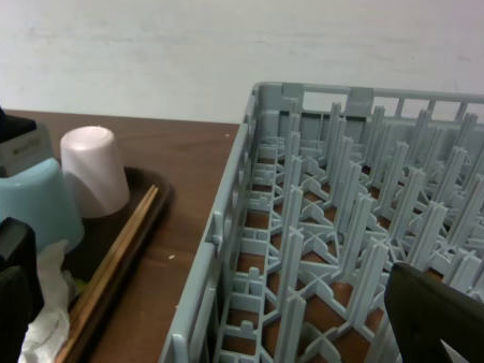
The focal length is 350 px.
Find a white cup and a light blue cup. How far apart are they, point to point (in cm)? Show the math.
White cup: pixel (91, 160), depth: about 35.7 cm
Light blue cup: pixel (34, 200), depth: about 30.1 cm
Gap across the image: about 4.7 cm
Depth gap = 35.7 - 30.1 = 5.6 cm
Distance = sqrt(gap across the image^2 + depth gap^2) = sqrt(4.7^2 + 5.6^2) = 7.3 cm
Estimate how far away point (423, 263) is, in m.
0.285
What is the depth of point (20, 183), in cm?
29.5
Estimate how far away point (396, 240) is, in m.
0.345
